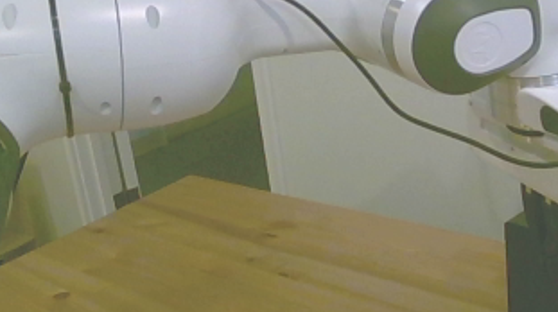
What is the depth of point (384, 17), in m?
0.56
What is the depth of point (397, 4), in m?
0.55
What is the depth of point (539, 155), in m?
0.62
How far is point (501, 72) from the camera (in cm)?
53.0
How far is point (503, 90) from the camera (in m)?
0.60
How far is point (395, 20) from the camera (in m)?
0.54
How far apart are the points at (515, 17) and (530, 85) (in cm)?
8.0
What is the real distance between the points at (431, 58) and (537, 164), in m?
0.18
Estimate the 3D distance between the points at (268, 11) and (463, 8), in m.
0.16
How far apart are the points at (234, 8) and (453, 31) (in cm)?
15.8
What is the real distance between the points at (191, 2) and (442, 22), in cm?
18.5
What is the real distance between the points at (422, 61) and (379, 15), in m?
0.07
